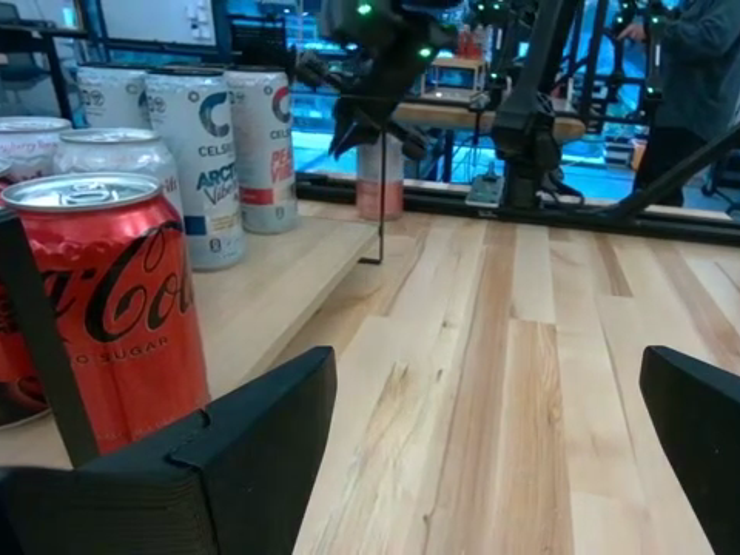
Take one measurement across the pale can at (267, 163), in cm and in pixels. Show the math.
True span: about 15.5 cm
Opposite edges: (256, 68), (275, 232)
Span in the image = sqrt((275 - 256)^2 + (232 - 68)^2) = 165 px
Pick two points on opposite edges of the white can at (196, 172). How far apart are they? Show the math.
True span: about 15.6 cm
Opposite edges: (185, 70), (207, 269)
Span in the image = sqrt((207 - 185)^2 + (269 - 70)^2) = 200 px
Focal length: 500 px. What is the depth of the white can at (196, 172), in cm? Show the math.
Distance from the camera = focal length * true span / span in the image = 500 * 15.6 / 200 = 39.0 cm
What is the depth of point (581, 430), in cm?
34.1
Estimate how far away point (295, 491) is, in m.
0.085
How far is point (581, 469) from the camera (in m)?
0.310
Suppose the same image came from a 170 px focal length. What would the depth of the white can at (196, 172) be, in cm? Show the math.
Distance from the camera = focal length * true span / span in the image = 170 * 15.6 / 200 = 13.3 cm
